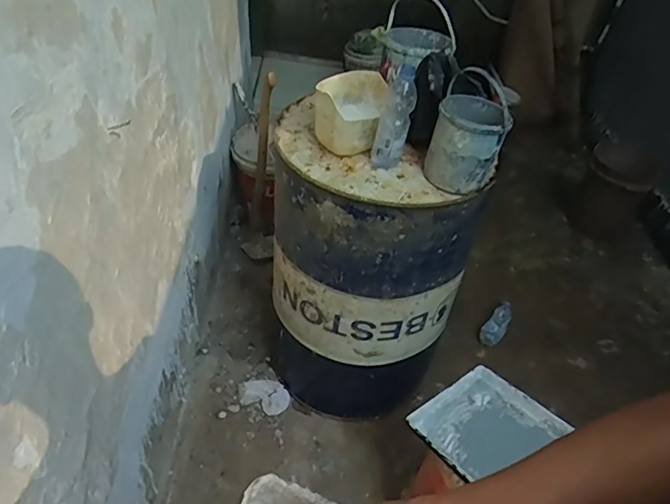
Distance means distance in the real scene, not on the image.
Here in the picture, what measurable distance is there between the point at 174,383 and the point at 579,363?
1.632m

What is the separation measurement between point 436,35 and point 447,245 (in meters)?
0.577

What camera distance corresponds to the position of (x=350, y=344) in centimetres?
146.1

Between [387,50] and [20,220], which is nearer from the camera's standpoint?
[20,220]

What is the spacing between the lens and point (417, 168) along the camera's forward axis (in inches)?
48.56

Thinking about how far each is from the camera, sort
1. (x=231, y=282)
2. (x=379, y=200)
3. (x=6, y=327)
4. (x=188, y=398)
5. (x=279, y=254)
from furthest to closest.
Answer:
(x=231, y=282) → (x=188, y=398) → (x=279, y=254) → (x=379, y=200) → (x=6, y=327)

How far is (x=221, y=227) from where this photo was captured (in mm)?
2319

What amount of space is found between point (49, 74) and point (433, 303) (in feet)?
3.478

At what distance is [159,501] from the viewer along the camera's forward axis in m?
1.377

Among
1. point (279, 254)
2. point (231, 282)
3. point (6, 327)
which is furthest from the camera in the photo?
point (231, 282)

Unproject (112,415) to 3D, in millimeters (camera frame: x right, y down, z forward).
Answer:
(-441, 323, 1003)

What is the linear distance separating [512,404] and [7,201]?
3.789 feet

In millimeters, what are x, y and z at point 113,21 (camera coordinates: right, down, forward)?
(-411, -428, 942)

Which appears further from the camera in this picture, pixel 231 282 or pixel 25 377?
pixel 231 282

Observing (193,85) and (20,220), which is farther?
(193,85)

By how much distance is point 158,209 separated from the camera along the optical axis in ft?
4.177

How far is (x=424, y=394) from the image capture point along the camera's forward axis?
5.993 feet

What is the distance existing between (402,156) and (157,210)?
621 millimetres

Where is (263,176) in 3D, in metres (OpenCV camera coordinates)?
(-0.324, -0.345, 2.307)

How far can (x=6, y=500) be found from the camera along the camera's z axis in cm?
65.1

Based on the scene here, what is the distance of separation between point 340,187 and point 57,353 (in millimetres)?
647

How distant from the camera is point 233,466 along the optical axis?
159.8 cm

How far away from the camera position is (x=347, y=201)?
3.731ft
